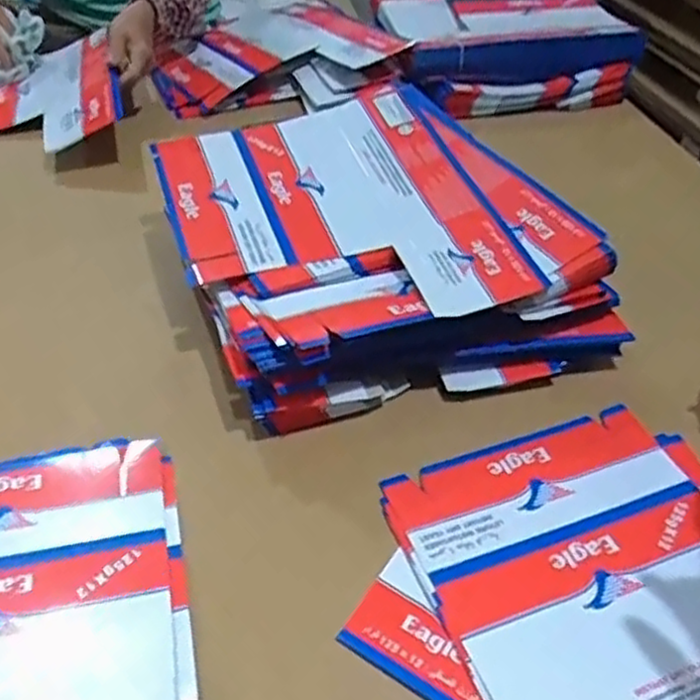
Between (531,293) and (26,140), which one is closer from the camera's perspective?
(531,293)

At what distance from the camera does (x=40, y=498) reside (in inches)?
22.10

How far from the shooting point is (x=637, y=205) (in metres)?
1.152

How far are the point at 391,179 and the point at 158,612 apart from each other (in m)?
0.466

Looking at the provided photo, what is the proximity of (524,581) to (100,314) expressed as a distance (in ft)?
1.575

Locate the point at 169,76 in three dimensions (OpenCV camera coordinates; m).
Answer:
(-0.276, -0.417, 1.109)

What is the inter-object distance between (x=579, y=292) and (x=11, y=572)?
19.90 inches

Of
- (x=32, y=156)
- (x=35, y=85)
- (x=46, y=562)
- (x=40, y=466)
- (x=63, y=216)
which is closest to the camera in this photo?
(x=46, y=562)

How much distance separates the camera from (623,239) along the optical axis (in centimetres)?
125.0

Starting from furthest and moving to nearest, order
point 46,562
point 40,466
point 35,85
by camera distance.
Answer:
point 35,85 > point 40,466 > point 46,562

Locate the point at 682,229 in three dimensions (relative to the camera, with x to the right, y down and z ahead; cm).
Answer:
(50.6, -18.3, 110.4)

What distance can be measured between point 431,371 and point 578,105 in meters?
0.624

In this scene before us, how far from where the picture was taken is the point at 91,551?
52.7 cm

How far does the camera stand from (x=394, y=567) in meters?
0.530

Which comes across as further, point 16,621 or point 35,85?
point 35,85

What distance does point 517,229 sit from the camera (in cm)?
67.3

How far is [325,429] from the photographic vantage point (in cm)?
61.3

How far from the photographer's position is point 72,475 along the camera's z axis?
0.576 m

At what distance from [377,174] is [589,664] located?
49.4 cm

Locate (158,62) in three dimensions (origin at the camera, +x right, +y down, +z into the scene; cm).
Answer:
(-29.9, -44.7, 113.1)

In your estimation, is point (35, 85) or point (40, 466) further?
point (35, 85)

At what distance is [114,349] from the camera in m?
0.718

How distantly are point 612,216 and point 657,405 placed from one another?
1.803 ft
